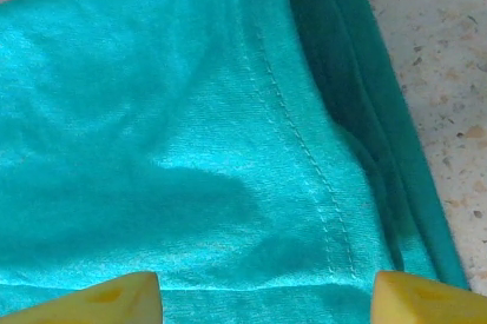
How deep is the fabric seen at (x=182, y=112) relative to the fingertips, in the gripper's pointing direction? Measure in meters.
The forward offset of the fabric seen at (x=182, y=112) from the gripper's fingertips along the approach axis is 0.062 m.
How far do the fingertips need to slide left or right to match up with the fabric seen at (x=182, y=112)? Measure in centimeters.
Seen from the wrist camera, the fabric seen at (x=182, y=112) is offset from the fingertips by 2.5 cm to the left.
